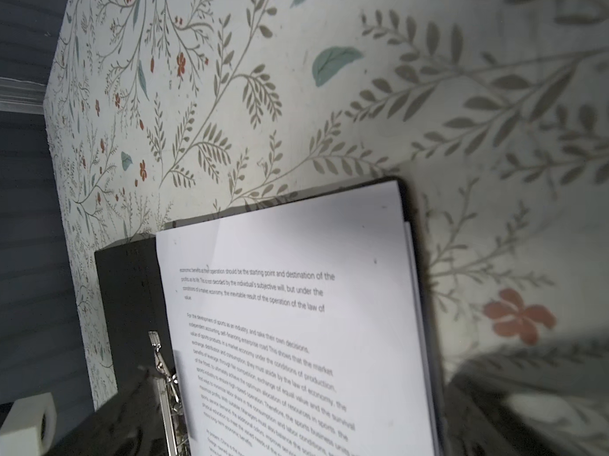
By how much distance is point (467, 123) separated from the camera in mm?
83

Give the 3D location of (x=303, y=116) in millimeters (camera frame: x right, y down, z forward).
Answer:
(0, -44, 125)

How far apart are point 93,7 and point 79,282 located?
0.447 m

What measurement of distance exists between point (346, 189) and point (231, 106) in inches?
3.37

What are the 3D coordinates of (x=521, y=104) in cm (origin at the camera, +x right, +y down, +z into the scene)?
(5.4, -2.9, 7.4)

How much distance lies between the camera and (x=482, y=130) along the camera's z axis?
0.081 metres

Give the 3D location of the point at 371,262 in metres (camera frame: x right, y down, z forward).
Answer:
(0.024, 0.012, 0.108)

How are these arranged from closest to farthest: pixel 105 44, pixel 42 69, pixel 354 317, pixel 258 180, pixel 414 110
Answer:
pixel 414 110 → pixel 354 317 → pixel 258 180 → pixel 105 44 → pixel 42 69

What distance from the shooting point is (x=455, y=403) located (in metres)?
0.095

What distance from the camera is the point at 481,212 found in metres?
0.084

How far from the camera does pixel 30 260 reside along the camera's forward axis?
2.011ft

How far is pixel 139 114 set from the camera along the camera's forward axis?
249 mm

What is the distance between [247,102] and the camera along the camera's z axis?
0.149 meters

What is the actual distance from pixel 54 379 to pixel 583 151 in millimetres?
872

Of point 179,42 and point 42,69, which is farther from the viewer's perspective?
point 42,69

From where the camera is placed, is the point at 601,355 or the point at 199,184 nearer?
the point at 601,355

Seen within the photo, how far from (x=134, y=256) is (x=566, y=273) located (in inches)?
12.66

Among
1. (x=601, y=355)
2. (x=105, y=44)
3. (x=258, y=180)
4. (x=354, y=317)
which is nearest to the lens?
(x=601, y=355)

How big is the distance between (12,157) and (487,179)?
0.848 m

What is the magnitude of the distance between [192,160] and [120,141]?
0.492 feet

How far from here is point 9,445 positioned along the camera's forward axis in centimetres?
18.4

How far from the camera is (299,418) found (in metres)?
0.147

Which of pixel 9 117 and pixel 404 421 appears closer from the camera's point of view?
pixel 404 421
